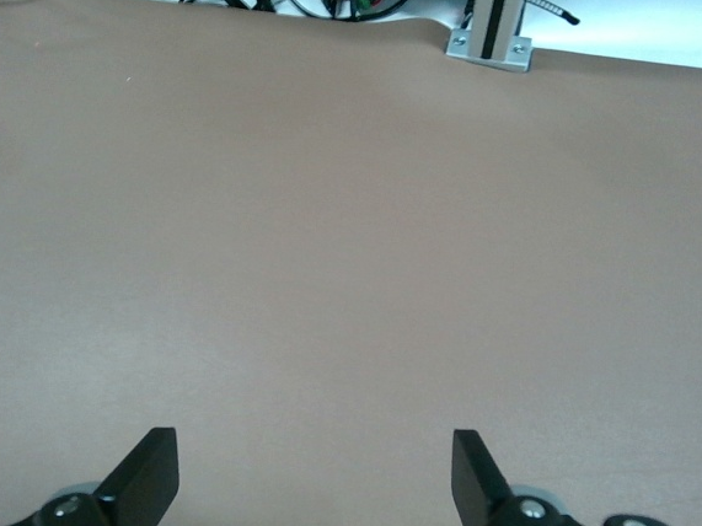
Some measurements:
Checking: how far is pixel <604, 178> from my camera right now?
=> 16.0 inches
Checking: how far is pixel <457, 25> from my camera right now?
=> 20.6 inches
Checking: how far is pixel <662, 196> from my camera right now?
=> 15.6 inches
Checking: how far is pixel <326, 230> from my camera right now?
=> 15.8 inches
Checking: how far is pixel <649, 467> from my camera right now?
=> 12.0 inches
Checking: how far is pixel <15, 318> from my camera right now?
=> 15.0 inches
